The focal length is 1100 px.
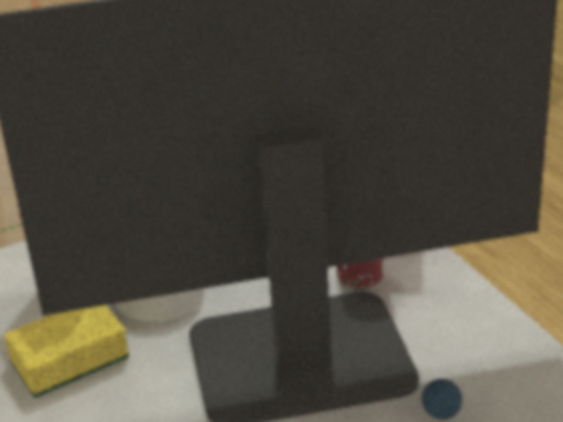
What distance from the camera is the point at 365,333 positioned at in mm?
1180

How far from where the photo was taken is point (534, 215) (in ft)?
3.685

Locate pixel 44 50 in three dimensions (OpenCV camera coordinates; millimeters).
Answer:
(-200, -135, 917)

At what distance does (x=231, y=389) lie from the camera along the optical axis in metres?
1.118

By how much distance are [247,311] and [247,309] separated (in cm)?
1.9

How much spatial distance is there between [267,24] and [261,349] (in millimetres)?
377

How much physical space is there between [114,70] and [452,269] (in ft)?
1.700

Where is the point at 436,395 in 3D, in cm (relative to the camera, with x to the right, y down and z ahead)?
(14.8, 17.5, 106.1)

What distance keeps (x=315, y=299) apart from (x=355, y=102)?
8.10 inches

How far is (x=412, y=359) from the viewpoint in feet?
3.797

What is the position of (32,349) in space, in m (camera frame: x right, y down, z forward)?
(-0.260, 0.145, 1.138)

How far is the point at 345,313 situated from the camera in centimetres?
121.0

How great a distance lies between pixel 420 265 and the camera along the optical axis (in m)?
1.292

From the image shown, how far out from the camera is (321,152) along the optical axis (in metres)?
0.998

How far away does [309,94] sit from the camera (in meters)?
0.994

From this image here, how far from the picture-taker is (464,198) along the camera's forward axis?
1093mm
